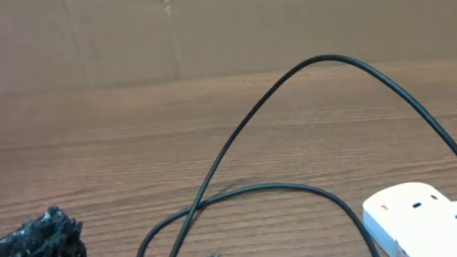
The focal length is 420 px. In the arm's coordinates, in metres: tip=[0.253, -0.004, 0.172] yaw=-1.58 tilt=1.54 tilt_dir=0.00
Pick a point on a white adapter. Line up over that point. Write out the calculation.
White adapter: at (412, 219)
Spot straight below the gripper: below the picture
Error right in the picture ≈ 0.073 m
Error up in the picture ≈ 0.146 m
Picture right, in the arm's axes = (cos(yaw), sin(yaw)) = (cos(-1.58), sin(-1.58)) = (-0.009, -1.000)
Picture up, in the arm's axes = (-sin(yaw), cos(yaw)) = (1.000, -0.009)
Move = error right × picture right + error up × picture up = 0.073 × (-0.009, -1.000) + 0.146 × (1.000, -0.009) = (0.145, -0.074) m
Target = tip + move = (0.253, -0.004) + (0.145, -0.074) = (0.398, -0.078) m
Length of the move = √(0.145² + (-0.074)²) = 0.163 m
Lined up already (within 0.02 m)? 0.163 ≥ 0.02, so no
